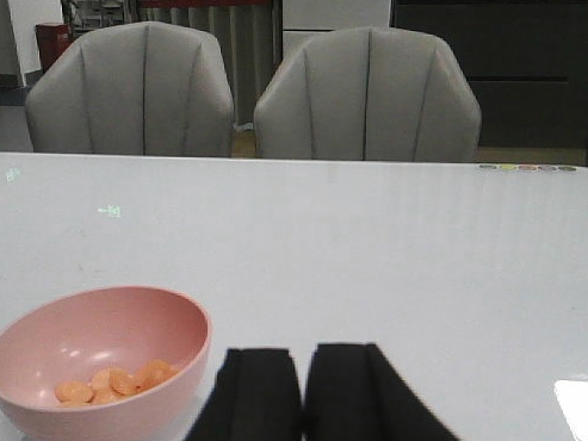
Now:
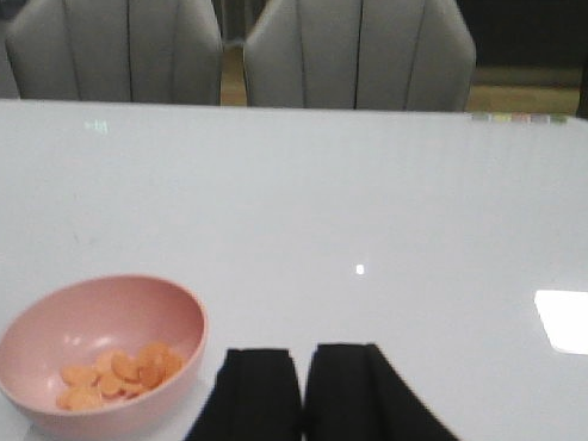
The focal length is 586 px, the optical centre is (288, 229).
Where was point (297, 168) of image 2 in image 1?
[306, 208]
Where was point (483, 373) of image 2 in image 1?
[506, 395]
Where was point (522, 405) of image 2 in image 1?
[551, 426]
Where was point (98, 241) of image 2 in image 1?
[102, 270]
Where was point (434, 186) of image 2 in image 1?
[445, 224]
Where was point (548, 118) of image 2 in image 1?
[555, 167]
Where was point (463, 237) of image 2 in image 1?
[477, 269]
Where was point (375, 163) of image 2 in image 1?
[384, 204]
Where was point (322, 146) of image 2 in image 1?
[331, 189]
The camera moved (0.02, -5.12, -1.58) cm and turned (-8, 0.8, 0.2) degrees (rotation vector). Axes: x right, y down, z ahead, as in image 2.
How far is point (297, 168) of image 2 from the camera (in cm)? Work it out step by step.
Match in image 1: (306, 208)
Lens distortion: small
Corrected for the turn = (306, 208) rotated by (8, -0.8, -0.2) degrees = (298, 125)
Shift in y = 125 − 168 = -43 px
Pixels from centre = 125 − 229 = -104 px
Depth = (focal length × move down − pixels from centre × move ahead) ÷ shift = (586 × (-5.12) − (-104) × (-1.58)) ÷ (-43) = (-3000.32 − 164.32) ÷ (-43) = -3164.64 ÷ (-43) = 73.6 cm
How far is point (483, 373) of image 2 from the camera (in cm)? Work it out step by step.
Match in image 1: (506, 395)
Lens distortion: small
Corrected for the turn = (506, 395) rotated by (8, -0.8, -0.2) degrees = (491, 308)
Shift in y = 308 − 373 = -65 px
Pixels from centre = 308 − 229 = 79 px
Depth = (focal length × move down − pixels from centre × move ahead) ÷ shift = (586 × (-5.12) − 79 × (-1.58)) ÷ (-65) = (-3000.32 − (-124.82)) ÷ (-65) = -2875.5 ÷ (-65) = 44.2 cm
